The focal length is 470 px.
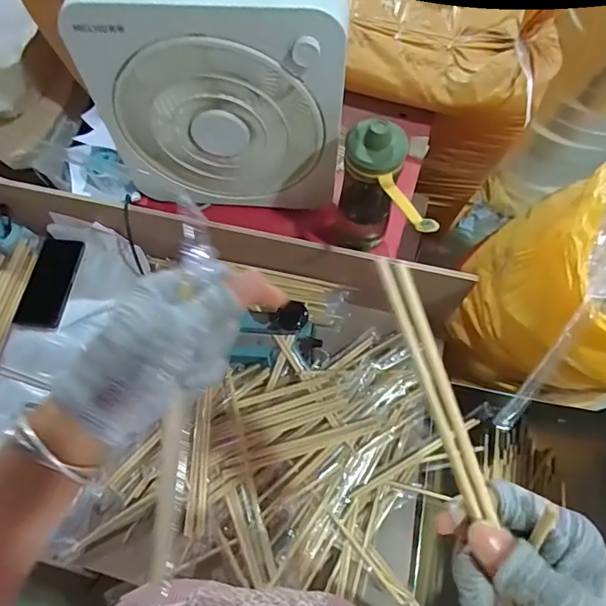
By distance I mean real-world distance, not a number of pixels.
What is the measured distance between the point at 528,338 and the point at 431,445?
21.7 cm

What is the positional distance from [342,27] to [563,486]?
77.4cm

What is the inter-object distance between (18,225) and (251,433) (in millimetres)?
582

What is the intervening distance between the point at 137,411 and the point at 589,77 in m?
1.27

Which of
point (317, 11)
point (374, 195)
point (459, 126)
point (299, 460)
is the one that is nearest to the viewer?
point (317, 11)

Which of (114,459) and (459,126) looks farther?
(459,126)

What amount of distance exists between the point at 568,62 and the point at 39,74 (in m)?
1.36

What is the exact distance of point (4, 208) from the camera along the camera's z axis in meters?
0.79

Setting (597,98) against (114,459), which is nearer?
(114,459)

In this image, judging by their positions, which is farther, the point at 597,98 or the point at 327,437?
the point at 597,98

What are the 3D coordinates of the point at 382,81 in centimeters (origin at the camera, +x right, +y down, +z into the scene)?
(13.0, -36.5, 76.1)

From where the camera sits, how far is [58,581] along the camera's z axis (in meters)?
1.12

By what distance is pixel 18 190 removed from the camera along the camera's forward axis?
74.2 centimetres

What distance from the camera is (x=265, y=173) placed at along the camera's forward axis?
2.219 feet

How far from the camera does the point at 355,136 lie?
1.809 feet

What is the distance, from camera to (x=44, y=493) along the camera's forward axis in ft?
0.81

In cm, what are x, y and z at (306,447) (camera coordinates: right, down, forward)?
(0.5, 21.6, 70.3)

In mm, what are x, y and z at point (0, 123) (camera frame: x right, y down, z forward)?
(-848, -502, 1258)

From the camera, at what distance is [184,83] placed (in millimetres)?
561

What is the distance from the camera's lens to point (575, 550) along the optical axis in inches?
9.88

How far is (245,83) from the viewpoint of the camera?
1.830 feet

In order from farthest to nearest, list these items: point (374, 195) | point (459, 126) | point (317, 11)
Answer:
point (459, 126)
point (374, 195)
point (317, 11)

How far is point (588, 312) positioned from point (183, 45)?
0.54 metres
